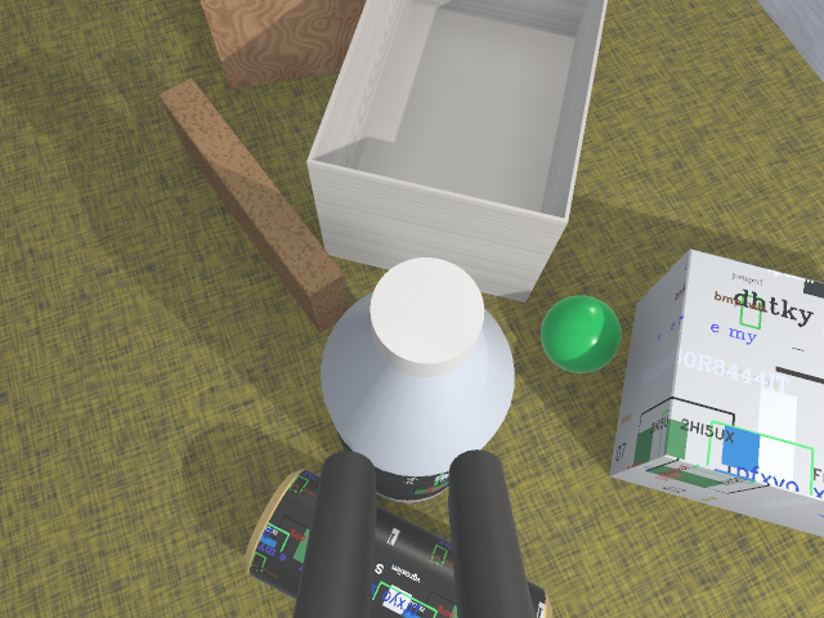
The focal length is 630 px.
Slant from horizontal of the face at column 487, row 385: 62 degrees
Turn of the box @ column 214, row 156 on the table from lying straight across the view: 53 degrees
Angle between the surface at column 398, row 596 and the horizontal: 10 degrees
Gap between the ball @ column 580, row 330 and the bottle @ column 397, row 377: 0.05 metres
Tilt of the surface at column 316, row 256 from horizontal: 0 degrees
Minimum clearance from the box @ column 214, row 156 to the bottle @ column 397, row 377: 0.04 metres
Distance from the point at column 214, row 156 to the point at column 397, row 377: 0.21 metres
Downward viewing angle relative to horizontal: 68 degrees
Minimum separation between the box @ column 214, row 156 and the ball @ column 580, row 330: 0.11 metres
